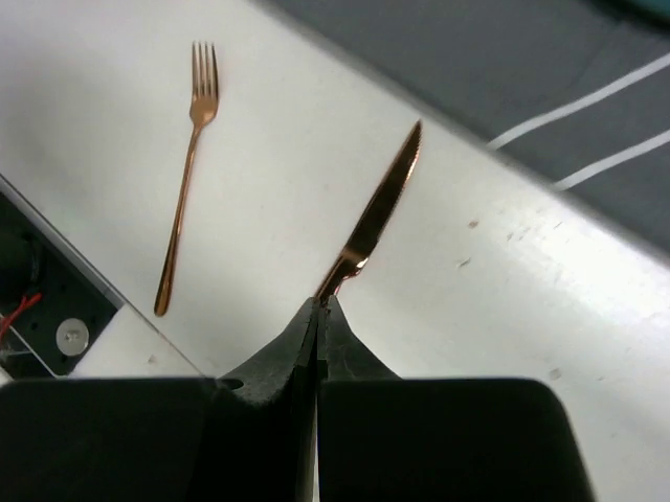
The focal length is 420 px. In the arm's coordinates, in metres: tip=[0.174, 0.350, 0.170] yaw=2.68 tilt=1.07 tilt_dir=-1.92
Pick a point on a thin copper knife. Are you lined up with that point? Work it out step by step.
Thin copper knife: pixel (354, 255)
Going straight down, the gripper lands at: (374, 318)
Offset right in the picture ≈ -0.012 m
Offset up in the picture ≈ 0.043 m
Picture right, in the arm's axes = (cos(yaw), sin(yaw)) = (cos(2.68), sin(2.68)) = (-0.895, 0.445)
Picture up, in the arm's axes = (-sin(yaw), cos(yaw)) = (-0.445, -0.895)
Move = offset right × picture right + offset up × picture up = -0.012 × (-0.895, 0.445) + 0.043 × (-0.445, -0.895) = (-0.008, -0.044) m
Target = tip + move = (0.174, 0.350) + (-0.008, -0.044) = (0.166, 0.306) m
Distance to move = √((-0.008)² + (-0.044)²) = 0.045 m
Lined up (within 0.02 m)? 0.045 ≥ 0.02, so no
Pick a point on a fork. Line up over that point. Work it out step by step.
Fork: pixel (203, 62)
Going straight down, the gripper lands at: (374, 318)
Offset right in the picture ≈ -0.129 m
Offset up in the picture ≈ 0.205 m
Picture right, in the arm's axes = (cos(yaw), sin(yaw)) = (cos(2.68), sin(2.68)) = (-0.895, 0.445)
Picture up, in the arm's axes = (-sin(yaw), cos(yaw)) = (-0.445, -0.895)
Move = offset right × picture right + offset up × picture up = -0.129 × (-0.895, 0.445) + 0.205 × (-0.445, -0.895) = (0.024, -0.241) m
Target = tip + move = (0.174, 0.350) + (0.024, -0.241) = (0.198, 0.109) m
Distance to move = √(0.024² + (-0.241)²) = 0.242 m
Lined up before the move (within 0.02 m)? 0.242 ≥ 0.02, so no
